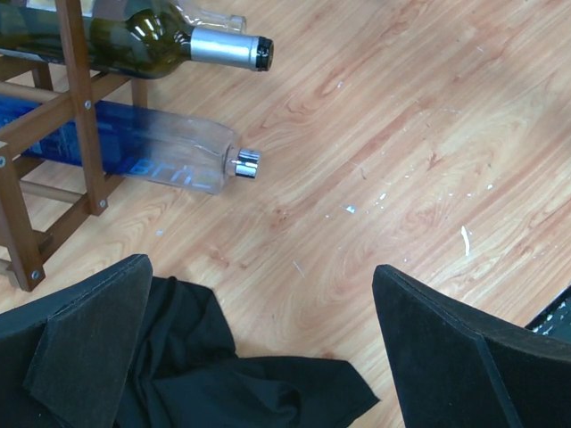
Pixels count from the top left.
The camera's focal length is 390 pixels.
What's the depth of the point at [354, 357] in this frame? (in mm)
Around 437 millimeters.
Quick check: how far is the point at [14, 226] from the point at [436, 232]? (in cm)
Around 42.0 centimeters.
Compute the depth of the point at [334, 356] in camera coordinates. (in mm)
Around 438 millimeters.
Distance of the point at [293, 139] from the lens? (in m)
Around 0.481 meters.
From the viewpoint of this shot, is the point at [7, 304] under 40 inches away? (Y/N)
Y.
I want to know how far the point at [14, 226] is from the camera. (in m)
Around 0.267 meters.
